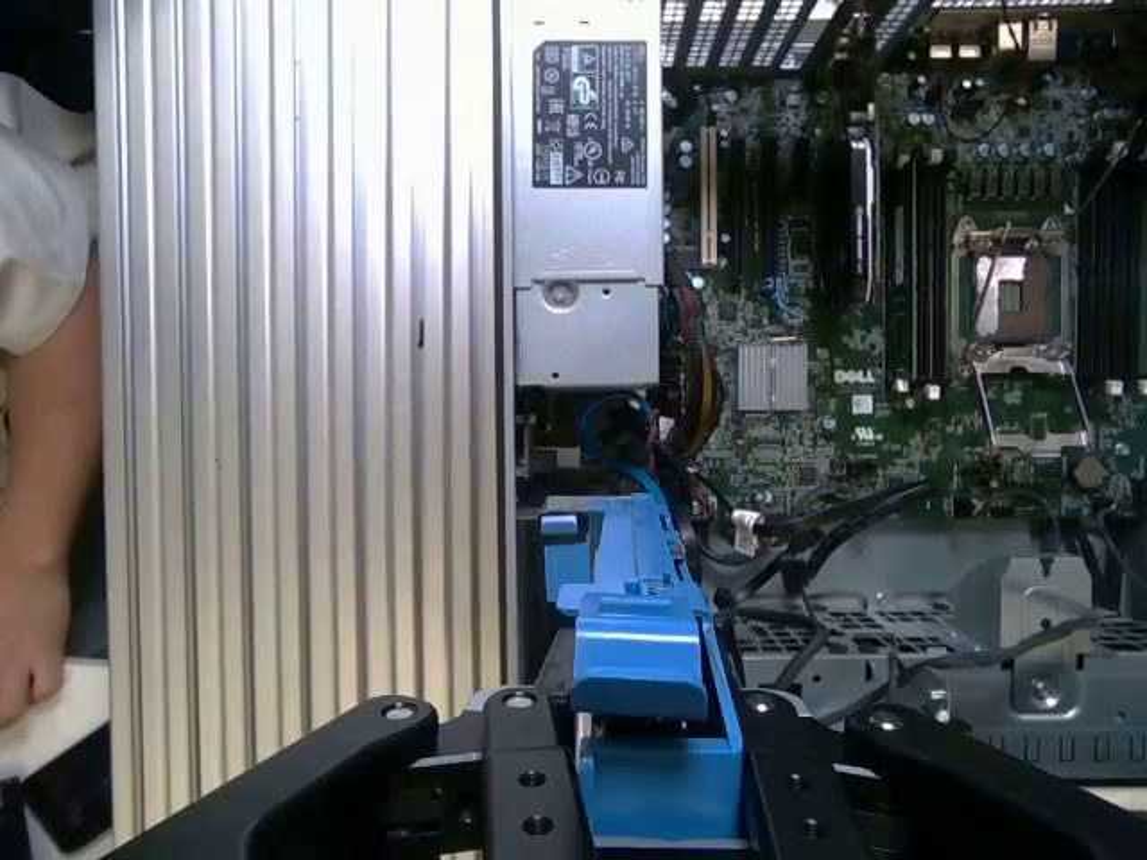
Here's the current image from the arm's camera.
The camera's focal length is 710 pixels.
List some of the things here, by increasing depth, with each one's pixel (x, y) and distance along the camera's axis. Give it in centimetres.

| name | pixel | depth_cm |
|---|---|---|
| blue plastic drive caddy | [646, 645] | 11.0 |
| black cable | [889, 504] | 31.7 |
| black cable | [1060, 631] | 34.8 |
| black cable | [730, 645] | 38.2 |
| black cable | [818, 642] | 40.0 |
| black cable | [764, 615] | 45.1 |
| green computer motherboard | [995, 348] | 45.2 |
| black cable | [1104, 595] | 46.2 |
| black cable | [762, 568] | 46.3 |
| black smartphone | [70, 796] | 60.0 |

